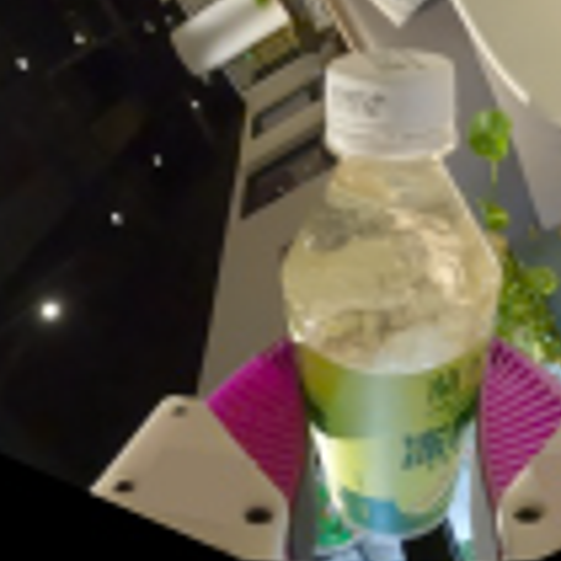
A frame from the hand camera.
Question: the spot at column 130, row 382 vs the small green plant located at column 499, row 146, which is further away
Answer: The spot at column 130, row 382

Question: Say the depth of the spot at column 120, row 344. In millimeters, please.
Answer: 2956 millimeters

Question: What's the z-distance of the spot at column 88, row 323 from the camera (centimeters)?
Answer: 282.8 centimeters

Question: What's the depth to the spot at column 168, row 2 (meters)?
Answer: 5.080 meters

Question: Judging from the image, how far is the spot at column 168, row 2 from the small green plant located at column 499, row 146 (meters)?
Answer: 5.978 meters

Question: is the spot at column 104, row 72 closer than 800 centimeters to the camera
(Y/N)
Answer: Y

